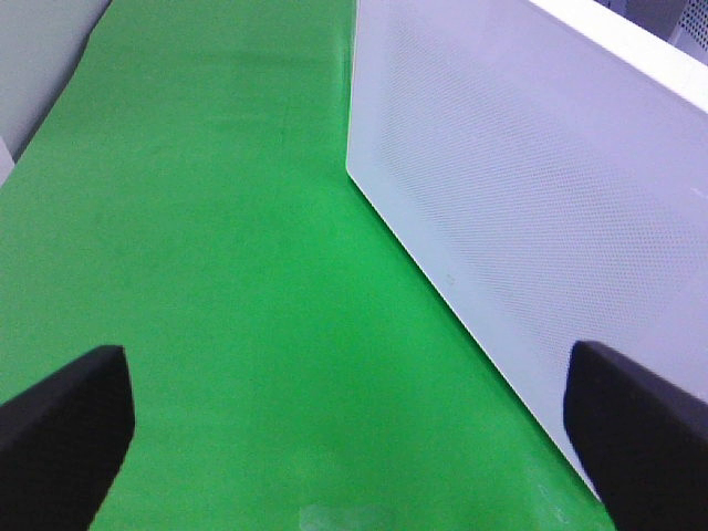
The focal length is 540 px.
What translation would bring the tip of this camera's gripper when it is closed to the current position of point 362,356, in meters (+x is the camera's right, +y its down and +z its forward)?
(0.008, 0.054, 0.285)

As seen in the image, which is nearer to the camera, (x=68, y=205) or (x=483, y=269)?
(x=483, y=269)

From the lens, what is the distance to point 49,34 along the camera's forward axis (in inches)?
23.41

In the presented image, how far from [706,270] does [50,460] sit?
227mm

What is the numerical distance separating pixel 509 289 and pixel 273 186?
10.14 inches

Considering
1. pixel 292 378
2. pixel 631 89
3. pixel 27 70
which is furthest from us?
pixel 27 70

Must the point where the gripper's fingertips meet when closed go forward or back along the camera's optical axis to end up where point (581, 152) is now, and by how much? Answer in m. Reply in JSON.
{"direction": "forward", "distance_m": 0.126}

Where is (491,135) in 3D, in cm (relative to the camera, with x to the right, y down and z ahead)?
(7.6, -5.8, 29.8)

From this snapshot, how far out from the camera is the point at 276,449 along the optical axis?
1.187ft

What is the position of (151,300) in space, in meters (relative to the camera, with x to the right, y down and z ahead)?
(-0.158, 0.046, 0.431)

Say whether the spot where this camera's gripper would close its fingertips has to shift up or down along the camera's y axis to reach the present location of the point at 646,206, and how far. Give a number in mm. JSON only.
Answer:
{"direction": "up", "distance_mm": 46}

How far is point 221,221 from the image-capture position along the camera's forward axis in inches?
19.04

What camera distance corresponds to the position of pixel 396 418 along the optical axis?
0.376m

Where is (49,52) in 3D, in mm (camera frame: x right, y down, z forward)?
(-328, -204, 597)

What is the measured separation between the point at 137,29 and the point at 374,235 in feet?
1.393

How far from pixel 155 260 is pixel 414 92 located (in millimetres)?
254

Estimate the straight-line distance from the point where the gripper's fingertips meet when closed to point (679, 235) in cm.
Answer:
16.7

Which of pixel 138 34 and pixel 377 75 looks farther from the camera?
pixel 138 34

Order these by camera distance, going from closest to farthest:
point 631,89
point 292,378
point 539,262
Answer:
point 631,89 < point 539,262 < point 292,378

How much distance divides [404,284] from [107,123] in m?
0.349

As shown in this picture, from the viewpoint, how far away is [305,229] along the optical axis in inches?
18.97

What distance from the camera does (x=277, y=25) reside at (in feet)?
2.249

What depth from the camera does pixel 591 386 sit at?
111mm

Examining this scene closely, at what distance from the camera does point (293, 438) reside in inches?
14.42

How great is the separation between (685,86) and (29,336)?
43.4 cm

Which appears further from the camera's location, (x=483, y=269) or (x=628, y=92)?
(x=483, y=269)

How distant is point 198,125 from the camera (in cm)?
56.0
